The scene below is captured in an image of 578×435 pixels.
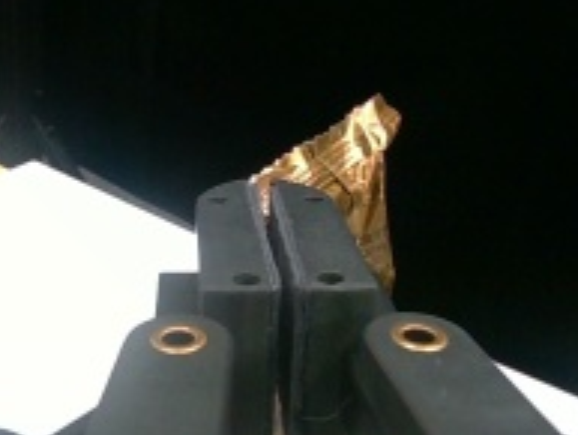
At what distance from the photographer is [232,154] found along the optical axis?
1288mm

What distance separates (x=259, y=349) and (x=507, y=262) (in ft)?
3.532

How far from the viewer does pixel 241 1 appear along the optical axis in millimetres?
1174

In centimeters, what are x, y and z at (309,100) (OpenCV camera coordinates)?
(3.3, -20.4, 117.4)

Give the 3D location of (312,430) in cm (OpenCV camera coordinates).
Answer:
(0.3, 2.9, 8.8)

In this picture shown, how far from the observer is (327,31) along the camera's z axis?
1.121 meters

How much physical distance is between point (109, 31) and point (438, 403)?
1.351m

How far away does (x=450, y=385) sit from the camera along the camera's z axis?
2.69 inches

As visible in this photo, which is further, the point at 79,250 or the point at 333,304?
the point at 79,250

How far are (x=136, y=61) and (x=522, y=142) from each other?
2.428ft

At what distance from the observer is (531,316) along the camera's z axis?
1.111 m

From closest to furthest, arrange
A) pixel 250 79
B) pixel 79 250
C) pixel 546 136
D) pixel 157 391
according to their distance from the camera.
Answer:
pixel 157 391, pixel 79 250, pixel 546 136, pixel 250 79

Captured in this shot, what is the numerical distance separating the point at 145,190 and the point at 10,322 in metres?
1.104

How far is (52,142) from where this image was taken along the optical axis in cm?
140.2

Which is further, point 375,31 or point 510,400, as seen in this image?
point 375,31

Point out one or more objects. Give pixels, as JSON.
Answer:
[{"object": "packet", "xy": [351, 175]}]

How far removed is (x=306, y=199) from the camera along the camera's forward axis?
11.1 centimetres

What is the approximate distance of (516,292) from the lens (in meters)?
1.108
